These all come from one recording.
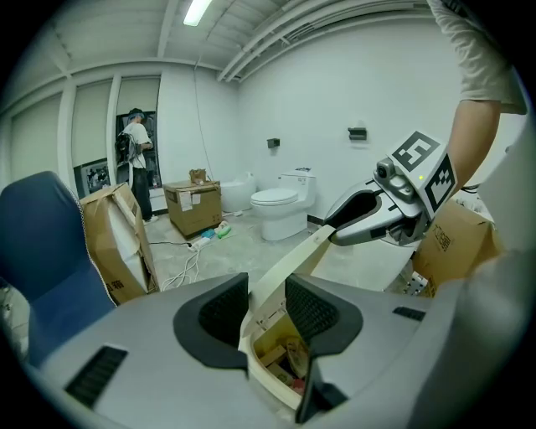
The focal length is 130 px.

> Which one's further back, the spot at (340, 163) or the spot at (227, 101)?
the spot at (227, 101)
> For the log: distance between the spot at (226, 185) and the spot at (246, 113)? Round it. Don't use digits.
one hundred fifty-four centimetres
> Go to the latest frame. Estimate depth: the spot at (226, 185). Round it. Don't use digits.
one hundred ninety-one centimetres
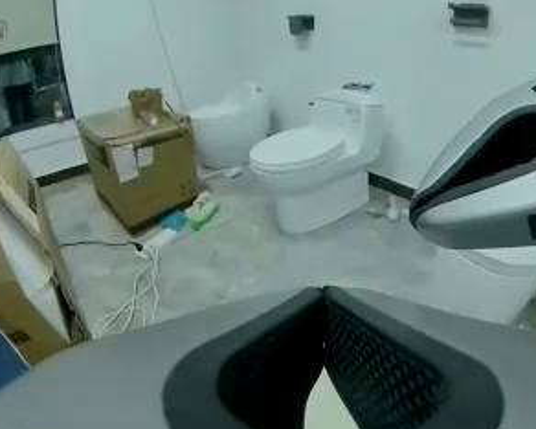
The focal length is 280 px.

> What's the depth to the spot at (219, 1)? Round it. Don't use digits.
two hundred twenty centimetres
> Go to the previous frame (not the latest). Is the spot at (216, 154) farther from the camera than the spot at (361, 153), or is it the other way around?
the spot at (216, 154)
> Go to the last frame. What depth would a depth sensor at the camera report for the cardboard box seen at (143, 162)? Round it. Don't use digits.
one hundred forty-four centimetres
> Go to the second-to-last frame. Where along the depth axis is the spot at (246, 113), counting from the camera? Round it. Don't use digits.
two hundred ten centimetres
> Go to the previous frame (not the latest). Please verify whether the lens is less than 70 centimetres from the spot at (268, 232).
nope
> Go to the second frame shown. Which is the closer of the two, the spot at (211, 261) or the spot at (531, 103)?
the spot at (531, 103)
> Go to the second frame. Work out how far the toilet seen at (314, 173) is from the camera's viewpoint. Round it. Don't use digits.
one hundred twenty-six centimetres
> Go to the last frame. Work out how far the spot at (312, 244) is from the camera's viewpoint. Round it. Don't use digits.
one hundred forty-four centimetres
